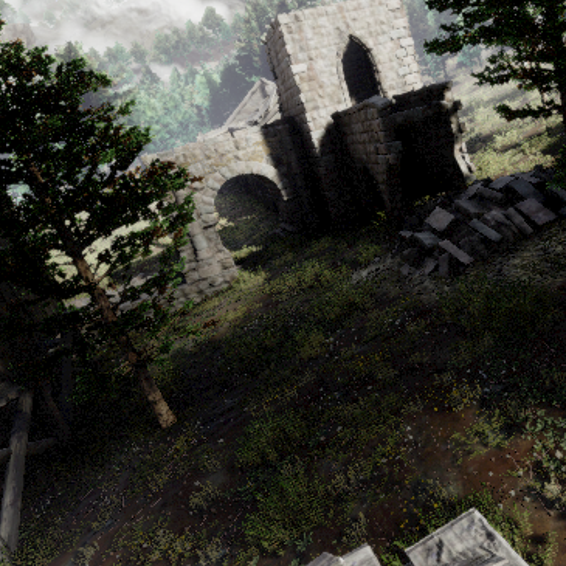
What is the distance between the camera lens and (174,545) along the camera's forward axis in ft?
29.3

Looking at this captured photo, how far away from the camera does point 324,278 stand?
57.4 ft

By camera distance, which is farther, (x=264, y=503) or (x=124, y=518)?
(x=124, y=518)

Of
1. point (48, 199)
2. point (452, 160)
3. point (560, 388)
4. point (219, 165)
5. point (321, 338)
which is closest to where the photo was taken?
point (560, 388)

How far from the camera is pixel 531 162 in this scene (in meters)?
17.6

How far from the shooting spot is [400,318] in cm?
1189

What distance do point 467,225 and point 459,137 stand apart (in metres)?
6.18

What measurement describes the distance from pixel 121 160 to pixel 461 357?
9132 millimetres

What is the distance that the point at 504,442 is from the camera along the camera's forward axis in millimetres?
6984

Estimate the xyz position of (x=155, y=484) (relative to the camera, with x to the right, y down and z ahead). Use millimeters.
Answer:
(-2409, 3959, 10941)

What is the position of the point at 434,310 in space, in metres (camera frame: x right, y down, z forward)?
(3.63, 0.64, 11.40)

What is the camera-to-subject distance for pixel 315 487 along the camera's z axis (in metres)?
8.23

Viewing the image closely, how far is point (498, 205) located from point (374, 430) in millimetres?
8547

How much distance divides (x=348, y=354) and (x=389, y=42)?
1653 cm

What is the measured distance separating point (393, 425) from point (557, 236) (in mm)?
7007

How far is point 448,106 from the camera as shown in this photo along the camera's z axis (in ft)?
58.8

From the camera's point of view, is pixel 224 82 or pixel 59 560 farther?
pixel 224 82

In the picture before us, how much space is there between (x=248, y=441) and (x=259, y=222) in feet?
78.0

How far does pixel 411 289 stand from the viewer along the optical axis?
13.2 m

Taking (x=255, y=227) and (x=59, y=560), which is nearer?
(x=59, y=560)

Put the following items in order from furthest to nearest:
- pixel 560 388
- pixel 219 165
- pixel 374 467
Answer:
1. pixel 219 165
2. pixel 374 467
3. pixel 560 388

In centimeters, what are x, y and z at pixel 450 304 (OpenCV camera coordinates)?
(376, 46, 1068)

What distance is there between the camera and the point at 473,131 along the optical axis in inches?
1097
